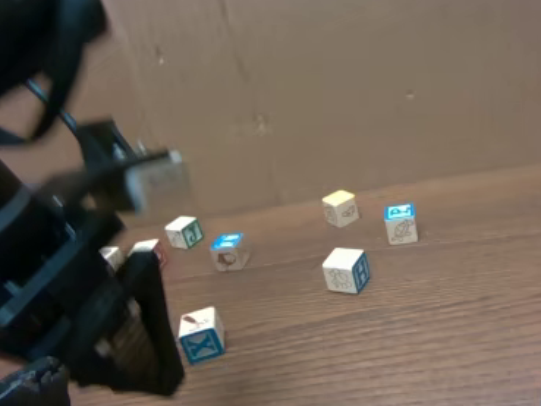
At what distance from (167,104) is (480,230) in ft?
1.365

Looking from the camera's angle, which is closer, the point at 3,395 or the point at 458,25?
the point at 3,395

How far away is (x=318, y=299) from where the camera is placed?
1.427ft

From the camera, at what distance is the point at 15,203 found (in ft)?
0.701

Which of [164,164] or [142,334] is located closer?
[142,334]

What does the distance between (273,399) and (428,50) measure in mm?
413

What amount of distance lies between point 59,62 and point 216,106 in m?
0.422

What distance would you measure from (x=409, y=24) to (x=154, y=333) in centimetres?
44.7

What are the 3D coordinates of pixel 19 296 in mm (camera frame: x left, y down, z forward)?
(95, 36, 192)

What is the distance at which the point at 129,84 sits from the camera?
2.091 feet

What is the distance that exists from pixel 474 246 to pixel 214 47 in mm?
380

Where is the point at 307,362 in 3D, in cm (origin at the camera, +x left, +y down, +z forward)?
(-2.9, 12.4, 36.6)

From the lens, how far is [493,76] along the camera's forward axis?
0.531 m

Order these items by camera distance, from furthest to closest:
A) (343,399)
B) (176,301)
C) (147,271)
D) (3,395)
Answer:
(176,301) > (343,399) > (147,271) > (3,395)

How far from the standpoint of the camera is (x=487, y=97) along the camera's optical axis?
1.777ft

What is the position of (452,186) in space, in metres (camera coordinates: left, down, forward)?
(-0.223, -0.020, 0.563)

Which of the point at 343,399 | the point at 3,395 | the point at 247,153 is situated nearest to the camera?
the point at 3,395

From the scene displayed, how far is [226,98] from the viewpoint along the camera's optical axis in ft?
2.021

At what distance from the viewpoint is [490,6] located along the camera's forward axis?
501mm

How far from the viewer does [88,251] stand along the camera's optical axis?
8.34 inches

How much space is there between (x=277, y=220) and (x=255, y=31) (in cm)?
23.3

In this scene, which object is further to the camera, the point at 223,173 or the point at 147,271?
the point at 223,173

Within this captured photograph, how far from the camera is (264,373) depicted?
0.370 meters
